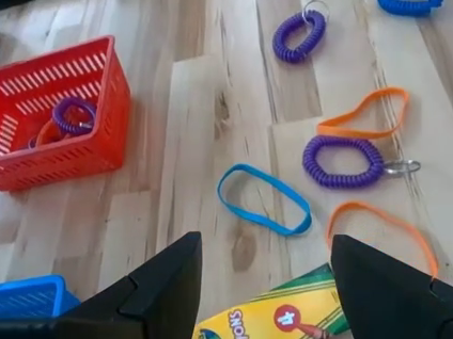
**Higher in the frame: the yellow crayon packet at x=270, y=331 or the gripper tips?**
the gripper tips

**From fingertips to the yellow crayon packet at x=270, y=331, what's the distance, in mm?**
102

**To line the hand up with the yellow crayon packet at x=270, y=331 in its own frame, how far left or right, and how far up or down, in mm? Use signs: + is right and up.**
10, -83

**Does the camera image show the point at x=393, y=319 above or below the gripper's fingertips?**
below

